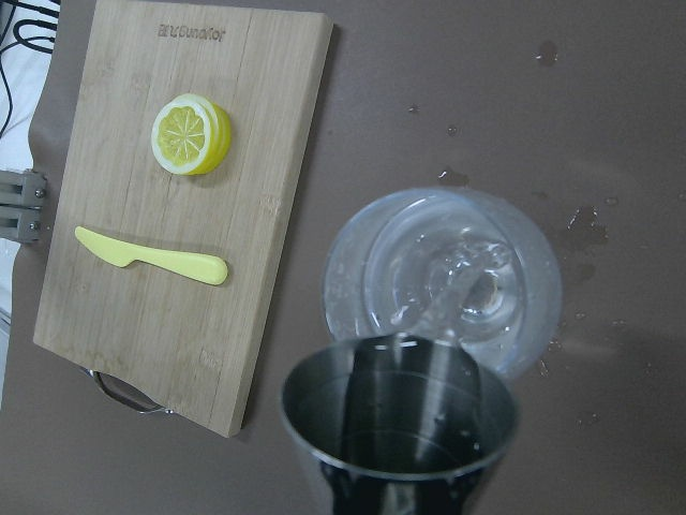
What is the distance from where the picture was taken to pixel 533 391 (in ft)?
1.031

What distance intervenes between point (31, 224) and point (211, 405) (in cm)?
26.4

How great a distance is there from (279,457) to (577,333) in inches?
9.34

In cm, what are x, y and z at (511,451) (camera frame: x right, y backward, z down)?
(10.8, -32.0, 12.2)

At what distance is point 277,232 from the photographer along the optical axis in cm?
37.6

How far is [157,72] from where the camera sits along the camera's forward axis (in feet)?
1.381

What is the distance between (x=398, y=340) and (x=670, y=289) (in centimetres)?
21.2

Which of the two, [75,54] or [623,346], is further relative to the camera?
[75,54]

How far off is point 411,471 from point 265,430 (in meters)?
0.258

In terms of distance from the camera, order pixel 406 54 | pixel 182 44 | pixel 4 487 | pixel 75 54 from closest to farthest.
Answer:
pixel 406 54
pixel 182 44
pixel 75 54
pixel 4 487

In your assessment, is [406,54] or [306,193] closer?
[406,54]

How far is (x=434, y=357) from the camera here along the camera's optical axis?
0.157m

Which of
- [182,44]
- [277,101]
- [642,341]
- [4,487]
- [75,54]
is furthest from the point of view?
[4,487]

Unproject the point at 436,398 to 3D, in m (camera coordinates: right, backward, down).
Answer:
(0.030, -0.158, 0.044)

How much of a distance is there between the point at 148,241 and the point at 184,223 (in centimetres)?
4.2

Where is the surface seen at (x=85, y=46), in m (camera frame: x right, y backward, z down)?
(-0.248, -0.476, -0.205)

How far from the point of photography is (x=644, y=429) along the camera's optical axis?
0.950 ft

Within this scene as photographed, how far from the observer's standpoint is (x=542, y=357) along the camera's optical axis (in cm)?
31.2

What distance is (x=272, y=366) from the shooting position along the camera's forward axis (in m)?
0.392

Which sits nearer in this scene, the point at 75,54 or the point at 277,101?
the point at 277,101

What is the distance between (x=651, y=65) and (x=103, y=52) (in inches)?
17.03

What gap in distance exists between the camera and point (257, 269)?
1.244 ft

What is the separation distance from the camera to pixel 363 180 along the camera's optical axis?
0.362 metres
